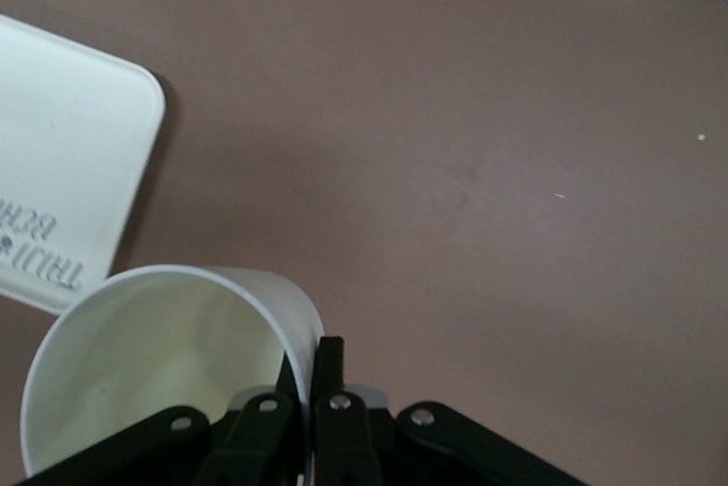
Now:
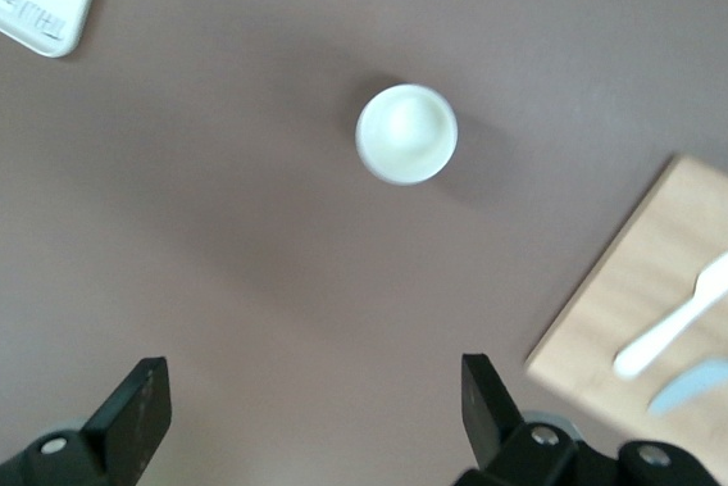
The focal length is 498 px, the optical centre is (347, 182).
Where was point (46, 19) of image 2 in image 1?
[57, 266]
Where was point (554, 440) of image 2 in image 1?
on the gripper
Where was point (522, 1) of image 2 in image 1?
[624, 194]
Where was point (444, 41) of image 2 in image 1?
[552, 241]
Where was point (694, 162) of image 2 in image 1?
out of view
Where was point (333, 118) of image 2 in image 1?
[442, 338]
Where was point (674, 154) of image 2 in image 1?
out of view
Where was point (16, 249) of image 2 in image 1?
out of view
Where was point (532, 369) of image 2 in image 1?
out of view
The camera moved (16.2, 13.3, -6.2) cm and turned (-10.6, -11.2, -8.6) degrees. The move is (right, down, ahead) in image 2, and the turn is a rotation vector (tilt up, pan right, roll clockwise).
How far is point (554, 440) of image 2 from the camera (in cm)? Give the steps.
Match in image 1: it moves with the camera, so can't triangulate
Estimated depth ≈ 10.1 cm
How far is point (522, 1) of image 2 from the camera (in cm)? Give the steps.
Match in image 1: (624, 194)
Lens distortion: small
Corrected for the turn = (624, 194) rotated by (10.6, 11.2, 8.6) degrees = (772, 152)
Parallax in x = 772 - 522 = 250 px
Pixels from centre = 772 - 347 = 425 px
Depth = (focal length × move right - pixels from centre × move ahead) / parallax = (498 × 16.2 - 425 × (-6.2)) / 250 = (8067.6 - (-2635)) / 250 = 10702.6 / 250 = 42.8 cm
